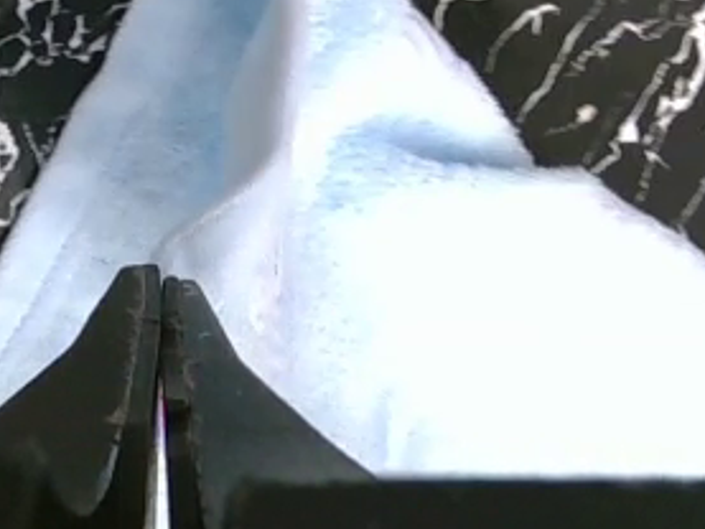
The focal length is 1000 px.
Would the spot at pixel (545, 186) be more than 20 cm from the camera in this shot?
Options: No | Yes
Yes
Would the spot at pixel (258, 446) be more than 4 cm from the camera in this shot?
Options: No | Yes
Yes
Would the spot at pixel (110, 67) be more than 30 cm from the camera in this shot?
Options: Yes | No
No
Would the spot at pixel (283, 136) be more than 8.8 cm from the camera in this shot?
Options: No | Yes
Yes
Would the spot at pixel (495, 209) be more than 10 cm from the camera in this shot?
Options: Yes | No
Yes
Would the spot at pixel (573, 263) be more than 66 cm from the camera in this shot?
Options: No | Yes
No
